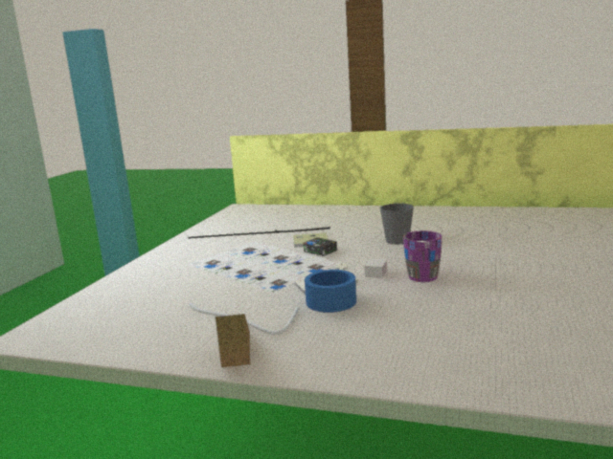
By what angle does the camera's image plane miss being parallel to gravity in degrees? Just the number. 16
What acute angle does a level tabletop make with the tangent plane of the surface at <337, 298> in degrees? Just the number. 90
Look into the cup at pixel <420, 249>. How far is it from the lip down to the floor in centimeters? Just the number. 8.1
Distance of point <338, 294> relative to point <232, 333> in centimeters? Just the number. 24.2
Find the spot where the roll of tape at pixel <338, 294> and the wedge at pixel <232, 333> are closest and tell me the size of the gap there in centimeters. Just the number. 12.9
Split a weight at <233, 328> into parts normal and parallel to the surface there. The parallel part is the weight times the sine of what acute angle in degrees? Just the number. 90
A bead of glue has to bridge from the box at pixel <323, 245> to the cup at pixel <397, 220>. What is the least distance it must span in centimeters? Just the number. 12.5
